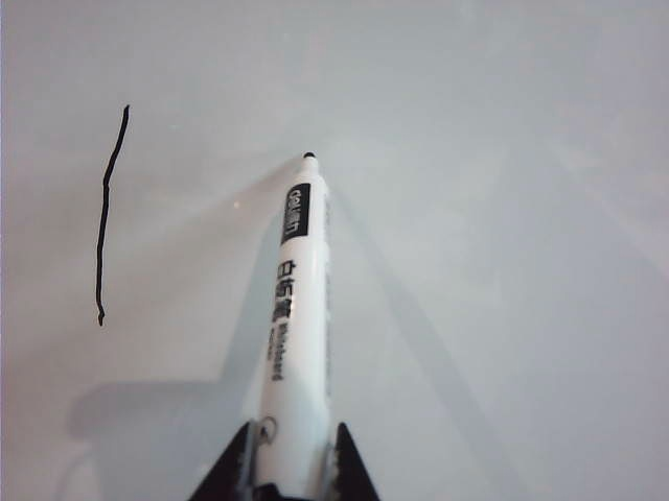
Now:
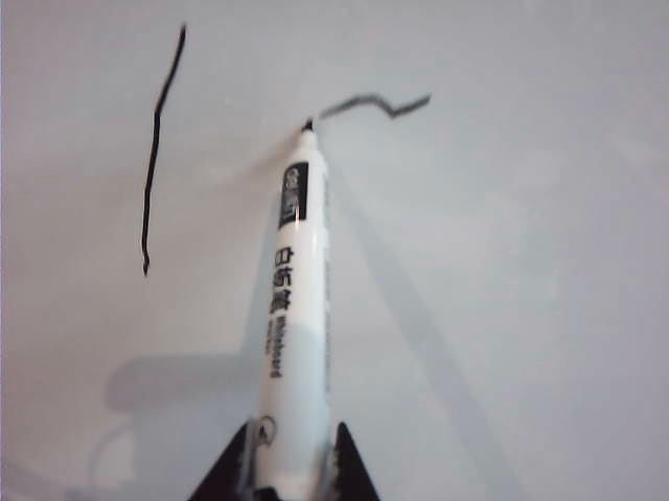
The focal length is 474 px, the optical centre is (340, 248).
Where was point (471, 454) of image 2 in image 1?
[407, 464]
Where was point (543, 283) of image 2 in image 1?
[449, 314]
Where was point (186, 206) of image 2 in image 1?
[137, 261]
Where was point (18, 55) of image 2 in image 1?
out of view
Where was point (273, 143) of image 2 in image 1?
[213, 206]
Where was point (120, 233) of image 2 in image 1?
[76, 287]
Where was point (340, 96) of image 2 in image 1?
[268, 166]
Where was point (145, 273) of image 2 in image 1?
[101, 323]
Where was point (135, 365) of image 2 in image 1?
[95, 408]
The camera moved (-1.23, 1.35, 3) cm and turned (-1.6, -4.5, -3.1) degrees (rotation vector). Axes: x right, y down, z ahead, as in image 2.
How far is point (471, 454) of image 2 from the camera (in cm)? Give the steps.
Same point in image 1: (407, 464)
Lens distortion: small
Corrected for the turn = (407, 464) rotated by (1.6, 4.5, 3.1) degrees = (433, 455)
Parallax in x = 433 - 471 = -38 px
Pixels from centre = 433 - 340 = 93 px
Depth = (focal length × move right - pixels from centre × move ahead) / parallax = (474 × (-1.23) - 93 × 3) / (-38) = (-583.02 - 279) / (-38) = -862.02 / (-38) = 22.7 cm
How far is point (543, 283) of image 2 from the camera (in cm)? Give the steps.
Same point in image 1: (449, 314)
Lens distortion: small
Corrected for the turn = (449, 314) rotated by (1.6, 4.5, 3.1) degrees = (485, 309)
Parallax in x = 485 - 543 = -58 px
Pixels from centre = 485 - 340 = 145 px
Depth = (focal length × move right - pixels from centre × move ahead) / parallax = (474 × (-1.23) - 145 × 3) / (-58) = (-583.02 - 435) / (-58) = -1018.02 / (-58) = 17.6 cm
